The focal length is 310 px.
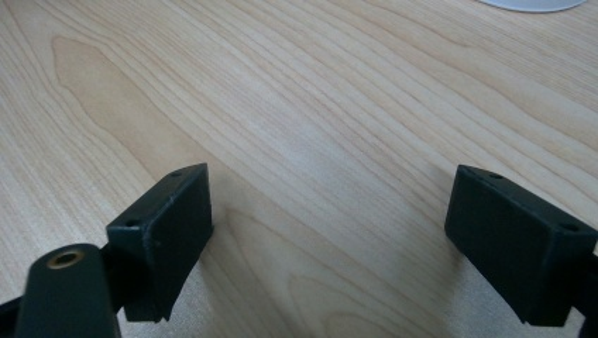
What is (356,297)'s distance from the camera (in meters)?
0.091

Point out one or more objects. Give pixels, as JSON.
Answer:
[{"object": "white lid", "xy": [532, 3]}]

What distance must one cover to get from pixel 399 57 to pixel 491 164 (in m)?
0.061

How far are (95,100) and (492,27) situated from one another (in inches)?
7.26

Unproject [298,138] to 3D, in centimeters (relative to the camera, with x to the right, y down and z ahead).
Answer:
(0.0, -1.1, 11.8)

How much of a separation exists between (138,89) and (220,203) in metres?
0.066

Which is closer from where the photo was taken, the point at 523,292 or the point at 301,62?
the point at 523,292

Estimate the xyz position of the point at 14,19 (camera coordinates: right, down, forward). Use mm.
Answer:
(-141, -74, 152)

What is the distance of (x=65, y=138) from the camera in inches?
4.67

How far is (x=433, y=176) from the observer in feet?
0.360

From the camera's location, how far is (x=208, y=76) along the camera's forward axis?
0.436 feet

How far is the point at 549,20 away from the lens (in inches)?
5.88

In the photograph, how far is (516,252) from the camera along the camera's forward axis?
6.5cm

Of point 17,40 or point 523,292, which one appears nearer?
point 523,292

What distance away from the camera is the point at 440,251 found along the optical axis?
9.7 centimetres

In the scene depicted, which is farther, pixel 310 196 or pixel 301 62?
pixel 301 62

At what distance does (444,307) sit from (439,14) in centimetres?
13.6

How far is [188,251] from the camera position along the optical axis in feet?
0.246
